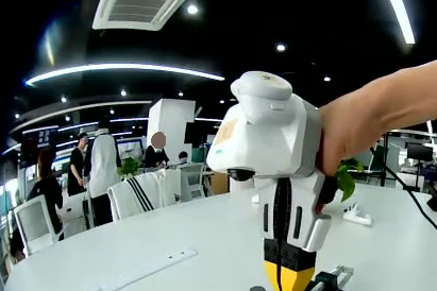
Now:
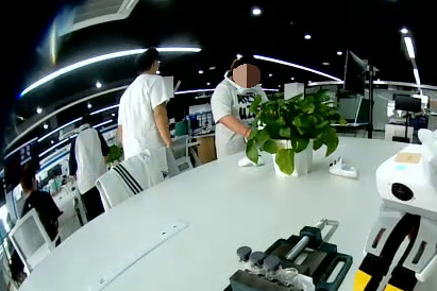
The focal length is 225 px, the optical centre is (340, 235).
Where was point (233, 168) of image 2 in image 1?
[246, 203]
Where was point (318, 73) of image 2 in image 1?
hidden
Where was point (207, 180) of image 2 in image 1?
[219, 211]
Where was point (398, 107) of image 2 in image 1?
[410, 156]
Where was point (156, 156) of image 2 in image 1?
[171, 178]
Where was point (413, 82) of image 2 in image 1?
[425, 130]
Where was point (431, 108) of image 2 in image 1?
out of view
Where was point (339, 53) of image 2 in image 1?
hidden
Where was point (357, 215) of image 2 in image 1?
[372, 263]
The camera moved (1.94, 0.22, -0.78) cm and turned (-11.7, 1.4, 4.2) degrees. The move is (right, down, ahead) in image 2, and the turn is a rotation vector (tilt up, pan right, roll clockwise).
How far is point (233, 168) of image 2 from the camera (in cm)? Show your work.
Match in image 1: (246, 203)
Lens distortion: too large to triangulate
Estimated depth ≈ 87.9 cm
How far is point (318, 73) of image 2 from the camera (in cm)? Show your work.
Match in image 1: hidden, so can't triangulate
Estimated depth ≈ 472.3 cm
